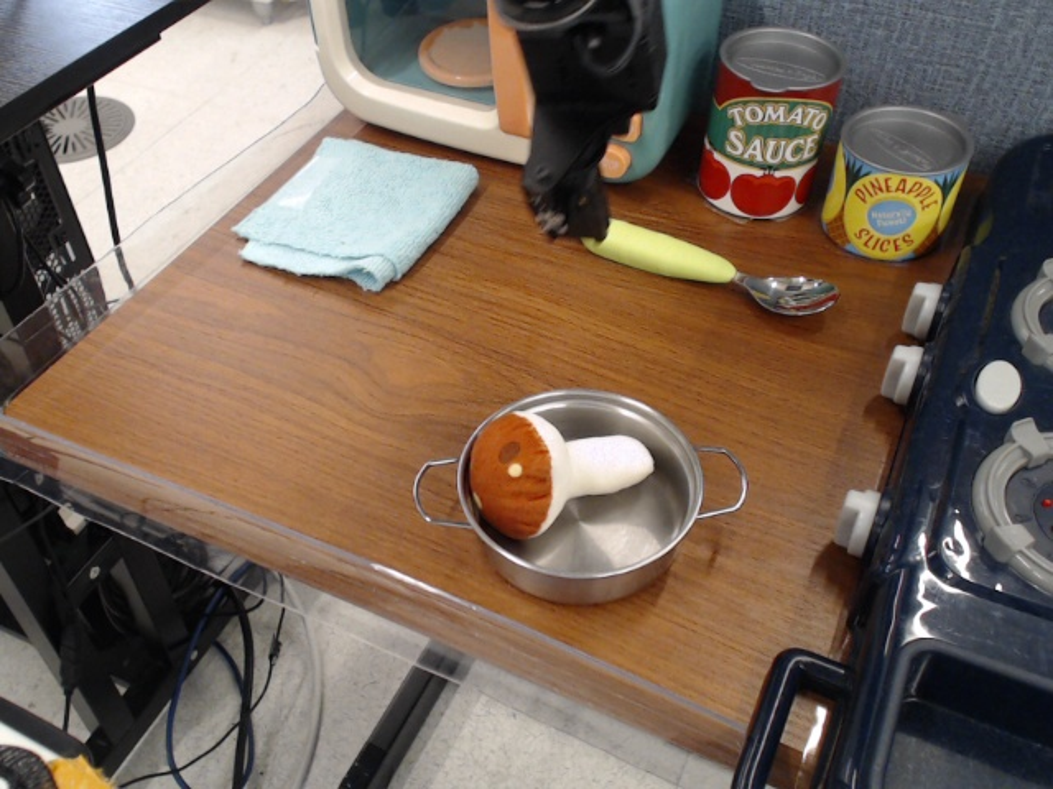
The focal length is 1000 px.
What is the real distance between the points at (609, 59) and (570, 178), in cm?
4.7
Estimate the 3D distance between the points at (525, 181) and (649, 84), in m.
0.06
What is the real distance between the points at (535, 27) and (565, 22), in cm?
1.0
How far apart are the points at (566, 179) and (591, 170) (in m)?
0.01
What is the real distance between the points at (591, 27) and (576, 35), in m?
0.007
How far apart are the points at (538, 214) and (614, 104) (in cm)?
4.9
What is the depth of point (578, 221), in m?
0.41
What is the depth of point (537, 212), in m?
0.39
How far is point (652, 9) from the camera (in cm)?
33.8
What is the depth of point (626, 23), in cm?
32.8
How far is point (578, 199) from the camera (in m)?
0.38
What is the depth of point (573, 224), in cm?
41.2
